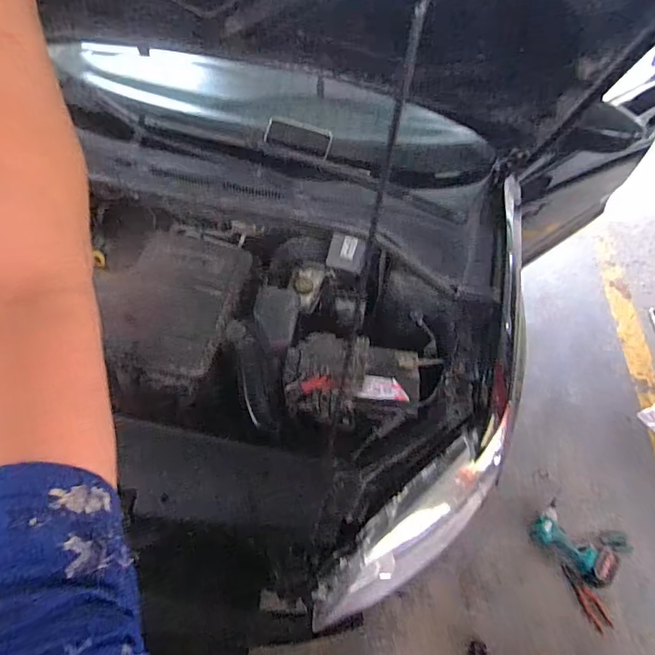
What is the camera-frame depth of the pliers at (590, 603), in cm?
144.2
